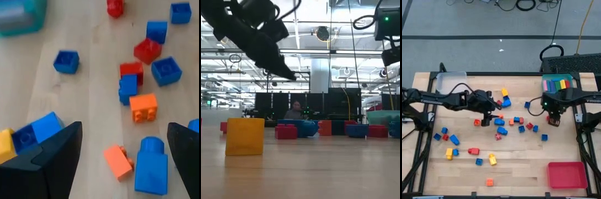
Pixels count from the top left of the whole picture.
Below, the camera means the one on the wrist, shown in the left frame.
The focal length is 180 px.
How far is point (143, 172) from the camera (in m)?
0.18
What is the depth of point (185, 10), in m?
0.31
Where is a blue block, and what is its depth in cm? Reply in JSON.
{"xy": [151, 165], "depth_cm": 18.3}
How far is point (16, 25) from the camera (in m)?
0.35
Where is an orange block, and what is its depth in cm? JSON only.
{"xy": [144, 108], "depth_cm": 21.6}
